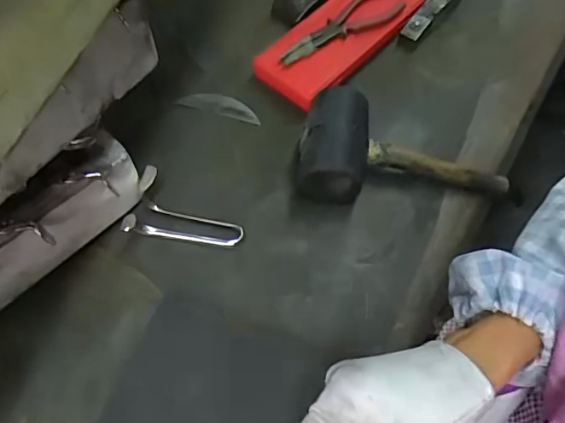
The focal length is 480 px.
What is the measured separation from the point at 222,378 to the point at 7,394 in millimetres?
200

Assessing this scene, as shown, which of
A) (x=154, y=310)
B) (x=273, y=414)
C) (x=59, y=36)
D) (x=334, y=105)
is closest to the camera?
(x=59, y=36)

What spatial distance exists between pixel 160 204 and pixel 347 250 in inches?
8.21

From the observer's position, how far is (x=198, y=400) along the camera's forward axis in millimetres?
430

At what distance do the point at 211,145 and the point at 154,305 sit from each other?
0.209 metres

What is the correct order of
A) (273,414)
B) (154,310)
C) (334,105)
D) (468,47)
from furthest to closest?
1. (468,47)
2. (334,105)
3. (154,310)
4. (273,414)

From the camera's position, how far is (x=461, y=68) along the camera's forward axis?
2.177 feet

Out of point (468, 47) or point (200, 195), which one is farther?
point (468, 47)

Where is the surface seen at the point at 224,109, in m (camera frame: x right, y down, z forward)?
(-0.072, -0.128, 0.600)

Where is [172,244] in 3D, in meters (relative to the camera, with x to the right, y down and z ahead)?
(-0.116, 0.035, 0.508)

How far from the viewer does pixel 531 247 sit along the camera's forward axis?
0.338 meters

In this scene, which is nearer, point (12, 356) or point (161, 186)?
point (12, 356)

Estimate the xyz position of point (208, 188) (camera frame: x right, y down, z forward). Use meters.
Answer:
(-0.084, -0.027, 0.548)

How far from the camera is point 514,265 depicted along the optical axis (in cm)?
29.2

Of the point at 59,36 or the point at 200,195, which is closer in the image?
the point at 59,36

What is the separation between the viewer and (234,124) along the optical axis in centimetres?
59.5

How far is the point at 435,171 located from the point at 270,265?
0.699 feet

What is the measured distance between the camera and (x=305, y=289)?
0.487 metres

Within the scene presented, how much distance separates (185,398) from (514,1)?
741 millimetres

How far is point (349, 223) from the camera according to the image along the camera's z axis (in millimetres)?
521

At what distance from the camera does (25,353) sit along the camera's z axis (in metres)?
0.465

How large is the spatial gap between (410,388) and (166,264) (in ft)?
1.010

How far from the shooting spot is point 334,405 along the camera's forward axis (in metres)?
0.255
